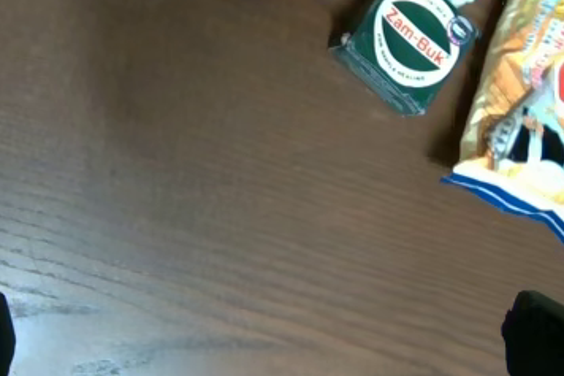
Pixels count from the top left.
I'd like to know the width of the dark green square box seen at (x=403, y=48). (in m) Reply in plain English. Side to side, the width of the dark green square box seen at (x=403, y=48) is about 0.060 metres.
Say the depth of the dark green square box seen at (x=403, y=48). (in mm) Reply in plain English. Seen from the camera, the dark green square box seen at (x=403, y=48) lies at a depth of 284 millimetres.
